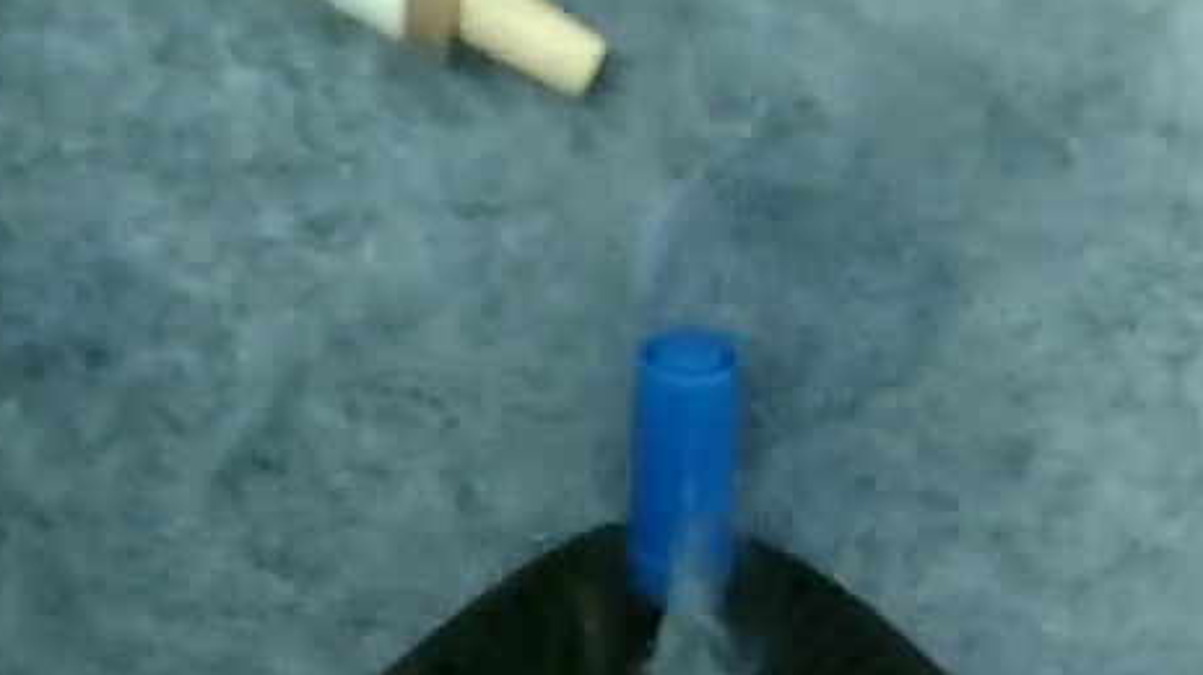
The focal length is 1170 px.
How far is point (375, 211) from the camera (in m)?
0.107
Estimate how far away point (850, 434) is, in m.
0.118
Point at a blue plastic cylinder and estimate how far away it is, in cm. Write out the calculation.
Location: (687, 427)
Endpoints: (680, 562), (690, 329)
Size in the image = √((690 − 680)² + (562 − 329)²) = 233 px
Real size ≈ 2.2 cm
Depth = focal length × real size ÷ size in the image = 1170 × 2.2 ÷ 233 = 11.0 cm
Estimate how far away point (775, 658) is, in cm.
11.0
